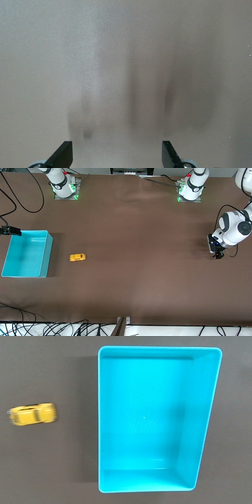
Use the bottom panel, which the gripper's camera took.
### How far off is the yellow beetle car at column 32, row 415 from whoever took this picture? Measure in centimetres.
48.4

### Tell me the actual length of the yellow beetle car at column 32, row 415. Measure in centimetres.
12.3

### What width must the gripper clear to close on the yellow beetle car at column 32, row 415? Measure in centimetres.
4.6

